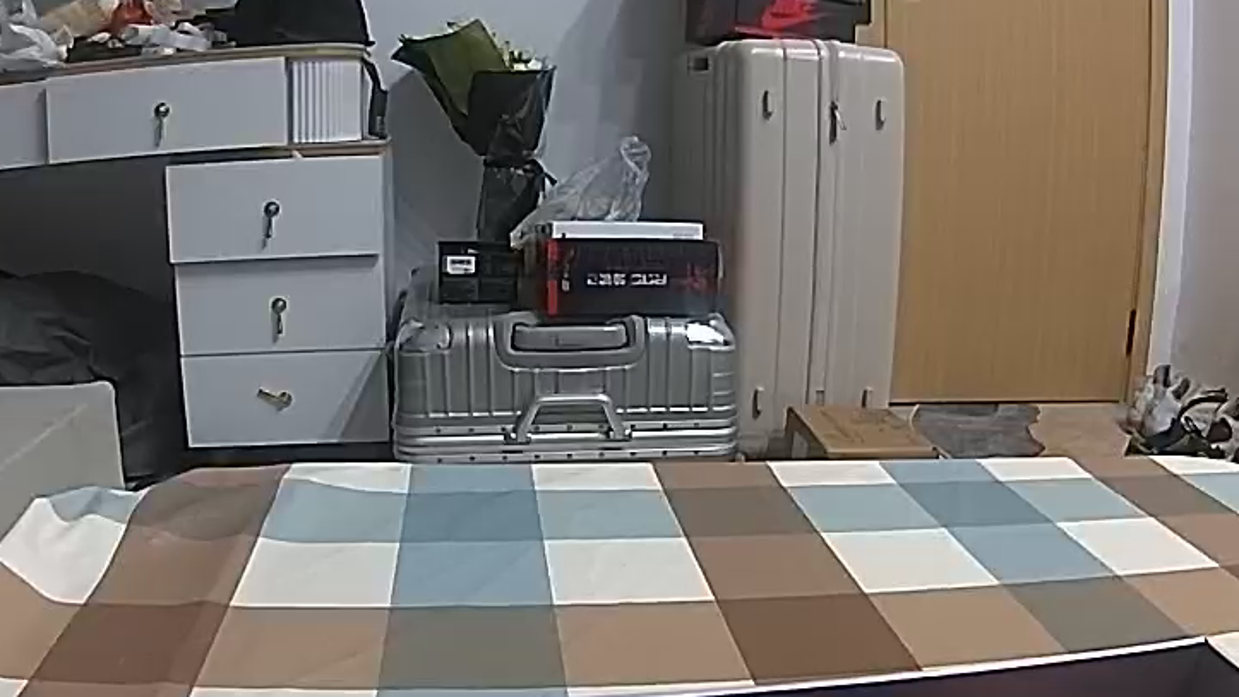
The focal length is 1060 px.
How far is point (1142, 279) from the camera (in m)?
2.177
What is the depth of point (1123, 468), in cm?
55.4
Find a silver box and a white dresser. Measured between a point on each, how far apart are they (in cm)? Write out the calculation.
Silver box: at (485, 382), depth ≈ 142.5 cm
White dresser: at (275, 173), depth ≈ 155.1 cm
Gap in the image plane ≈ 46.6 cm
Depth gap = 155.1 - 142.5 = 12.6 cm
Total distance = sqrt(gap in the image plane^2 + depth gap^2) = sqrt(46.6^2 + 12.6^2) = 48.3 cm
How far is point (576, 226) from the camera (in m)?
1.425
